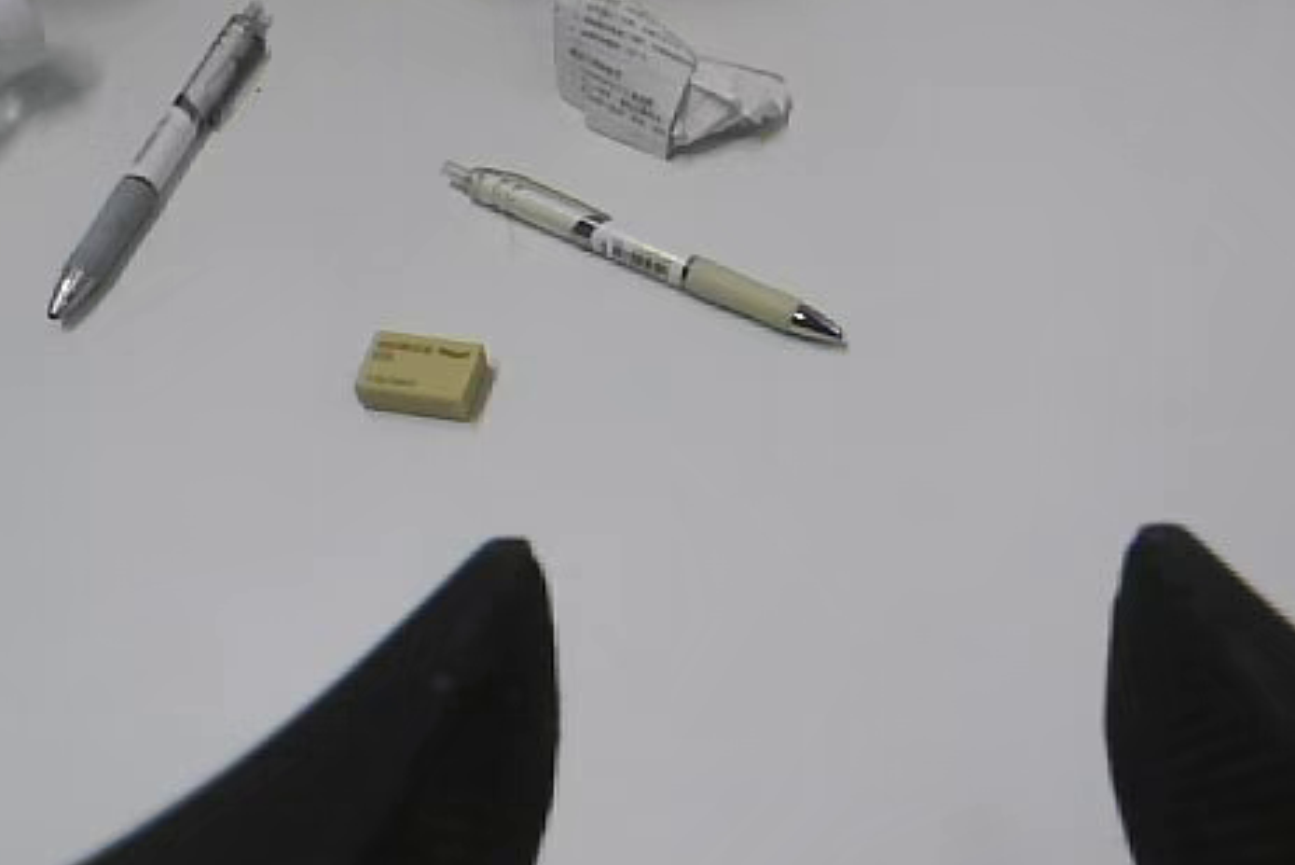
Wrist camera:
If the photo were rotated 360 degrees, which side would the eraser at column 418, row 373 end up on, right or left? left
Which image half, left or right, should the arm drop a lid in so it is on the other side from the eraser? right
